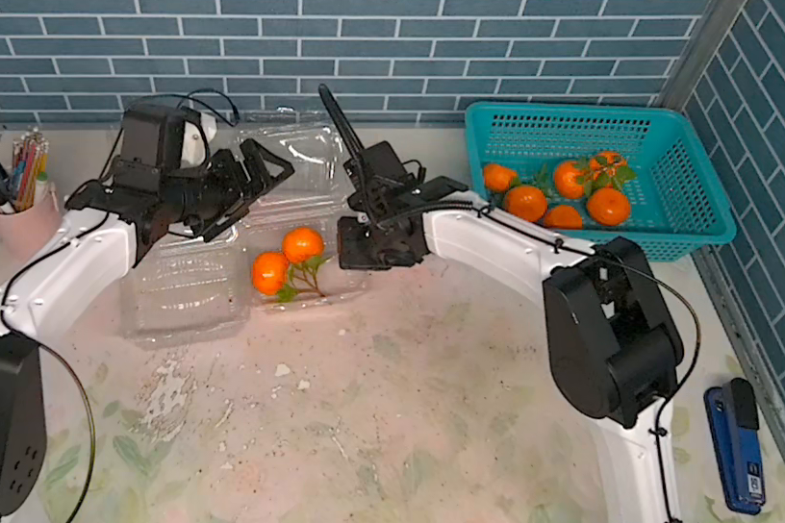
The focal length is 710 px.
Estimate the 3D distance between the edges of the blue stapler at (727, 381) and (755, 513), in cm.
14.9
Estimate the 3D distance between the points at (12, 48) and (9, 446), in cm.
82.6
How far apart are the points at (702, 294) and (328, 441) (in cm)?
59.8
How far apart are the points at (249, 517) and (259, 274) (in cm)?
30.7
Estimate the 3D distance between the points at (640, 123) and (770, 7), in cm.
23.6
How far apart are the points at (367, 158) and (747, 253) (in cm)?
63.0
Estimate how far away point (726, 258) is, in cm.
109.3
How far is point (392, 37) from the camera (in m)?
1.13
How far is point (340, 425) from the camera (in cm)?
89.5
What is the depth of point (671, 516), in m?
0.64
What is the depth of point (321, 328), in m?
0.99
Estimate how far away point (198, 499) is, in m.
0.84
